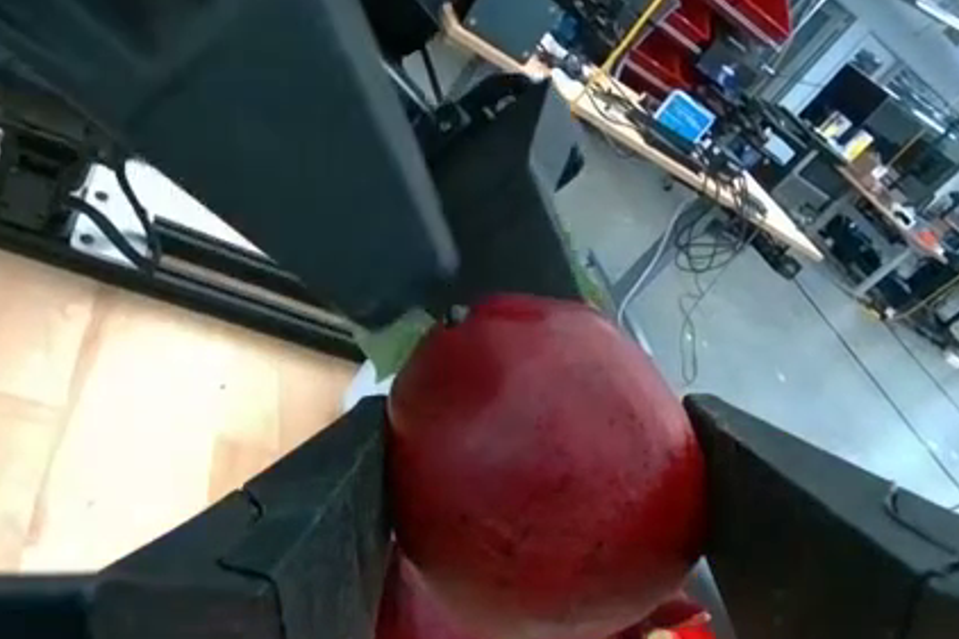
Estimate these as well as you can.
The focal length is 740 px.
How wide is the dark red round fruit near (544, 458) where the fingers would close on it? ~3.9 cm
